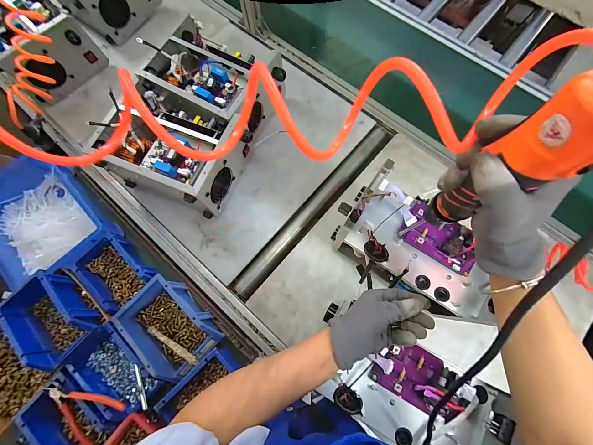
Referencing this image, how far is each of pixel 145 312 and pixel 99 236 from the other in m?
0.189

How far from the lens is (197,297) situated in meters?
0.606

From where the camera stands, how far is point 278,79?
62.9cm

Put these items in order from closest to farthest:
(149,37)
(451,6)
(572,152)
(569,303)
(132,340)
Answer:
(572,152)
(132,340)
(569,303)
(149,37)
(451,6)

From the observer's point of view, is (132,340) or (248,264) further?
(248,264)

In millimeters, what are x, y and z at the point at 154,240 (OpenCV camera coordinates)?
(-353, 45, 657)

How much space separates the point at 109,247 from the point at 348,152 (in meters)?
0.621

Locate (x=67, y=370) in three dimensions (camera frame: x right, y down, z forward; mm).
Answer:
(-426, 276, 496)

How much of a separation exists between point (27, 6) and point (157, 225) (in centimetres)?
69.6

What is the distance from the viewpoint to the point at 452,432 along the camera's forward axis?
0.400m

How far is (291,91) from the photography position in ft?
2.470

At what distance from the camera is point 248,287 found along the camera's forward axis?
0.637 metres

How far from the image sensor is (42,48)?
2.223 feet

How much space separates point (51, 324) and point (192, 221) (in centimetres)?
33.6

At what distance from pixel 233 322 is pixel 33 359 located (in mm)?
343

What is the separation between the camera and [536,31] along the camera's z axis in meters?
0.795

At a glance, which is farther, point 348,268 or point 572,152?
point 348,268

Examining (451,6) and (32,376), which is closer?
(32,376)

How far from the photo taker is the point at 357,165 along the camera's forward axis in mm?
707

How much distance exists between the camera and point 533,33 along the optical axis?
0.802 metres

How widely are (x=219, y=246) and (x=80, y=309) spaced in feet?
0.923

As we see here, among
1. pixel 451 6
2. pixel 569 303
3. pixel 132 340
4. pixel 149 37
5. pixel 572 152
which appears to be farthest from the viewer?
pixel 451 6

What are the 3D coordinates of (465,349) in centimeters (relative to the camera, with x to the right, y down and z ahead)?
(34.8, 26.2, 53.3)
